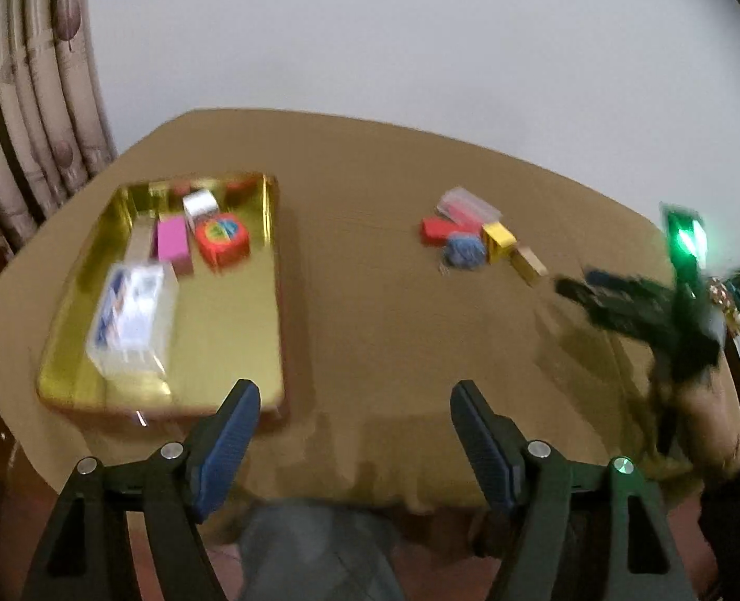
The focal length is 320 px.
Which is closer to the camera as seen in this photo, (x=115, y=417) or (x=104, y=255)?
(x=115, y=417)

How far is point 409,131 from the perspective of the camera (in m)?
0.55

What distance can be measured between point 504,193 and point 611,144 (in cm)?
36.6

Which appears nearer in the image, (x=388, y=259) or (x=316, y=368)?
(x=316, y=368)

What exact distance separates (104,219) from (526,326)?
42.2cm

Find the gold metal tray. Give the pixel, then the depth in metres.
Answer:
(264,279), 0.275 metres

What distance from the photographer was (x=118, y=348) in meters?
0.16

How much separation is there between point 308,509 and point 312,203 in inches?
12.41

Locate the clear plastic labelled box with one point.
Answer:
(131, 318)

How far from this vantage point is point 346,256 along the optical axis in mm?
314

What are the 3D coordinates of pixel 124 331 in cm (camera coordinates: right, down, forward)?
(-16.5, 2.1, 17.0)

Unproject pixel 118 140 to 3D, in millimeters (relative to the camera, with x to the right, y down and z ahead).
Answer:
(-688, -447, 602)

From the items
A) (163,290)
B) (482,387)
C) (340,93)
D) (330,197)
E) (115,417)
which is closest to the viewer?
(115,417)

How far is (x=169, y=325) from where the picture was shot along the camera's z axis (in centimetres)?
21.2

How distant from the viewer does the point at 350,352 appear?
249 mm

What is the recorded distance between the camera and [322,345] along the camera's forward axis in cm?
25.0

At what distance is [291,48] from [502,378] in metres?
0.64

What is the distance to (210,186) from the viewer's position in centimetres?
28.7

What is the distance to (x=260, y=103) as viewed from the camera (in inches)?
21.78
